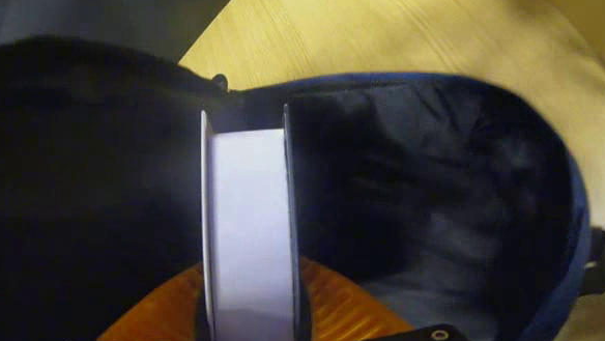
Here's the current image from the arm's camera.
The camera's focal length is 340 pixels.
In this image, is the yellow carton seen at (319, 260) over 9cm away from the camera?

I can't answer that: there isn't a yellow carton in the photo.

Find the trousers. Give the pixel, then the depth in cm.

I'd need a view that shows the trousers, and this one doesn't.

how far away is the blue schoolbag seen at (507, 197) from the camera in this shot
No need to be exact. Tell me briefly.

It's roughly 22cm from the lens.

The wooden bench seen at (403, 0) is how far from the camera? No need to be exact. Tell me briefly.

Around 28cm.

